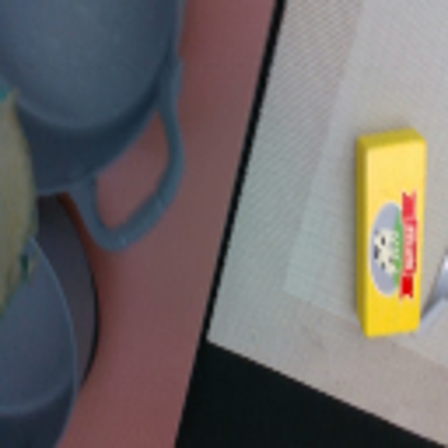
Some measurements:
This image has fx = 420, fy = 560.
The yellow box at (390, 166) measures 42 mm across.
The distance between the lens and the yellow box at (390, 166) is 272 mm.
